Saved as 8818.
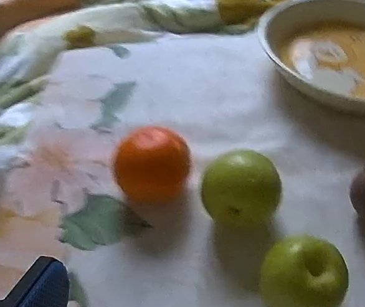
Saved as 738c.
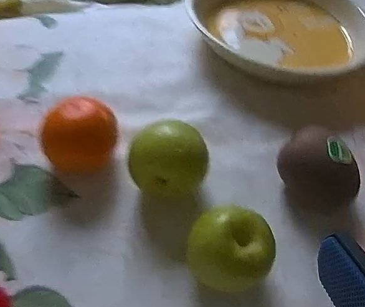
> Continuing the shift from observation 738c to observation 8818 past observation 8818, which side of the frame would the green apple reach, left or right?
Right.
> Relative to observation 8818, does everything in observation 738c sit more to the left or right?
Left.
